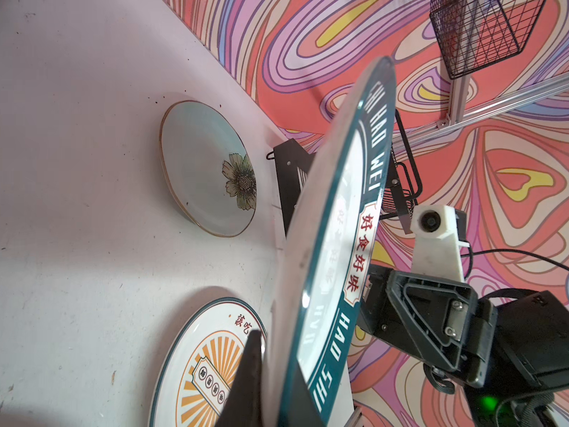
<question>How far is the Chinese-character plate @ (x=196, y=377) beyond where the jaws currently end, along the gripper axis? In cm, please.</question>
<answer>~9.9 cm.</answer>
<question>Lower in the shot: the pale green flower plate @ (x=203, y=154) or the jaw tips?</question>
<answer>The jaw tips.</answer>
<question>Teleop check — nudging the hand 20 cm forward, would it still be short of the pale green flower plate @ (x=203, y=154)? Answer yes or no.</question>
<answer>Yes.</answer>
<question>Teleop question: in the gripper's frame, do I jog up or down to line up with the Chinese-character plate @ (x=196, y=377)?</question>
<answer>Down.</answer>
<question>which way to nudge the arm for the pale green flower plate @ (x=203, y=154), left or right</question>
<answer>Left.</answer>
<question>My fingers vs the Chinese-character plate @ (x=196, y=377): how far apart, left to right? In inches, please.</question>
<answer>Left by 3.1 in.</answer>
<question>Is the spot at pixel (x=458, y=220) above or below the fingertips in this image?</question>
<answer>Above.</answer>
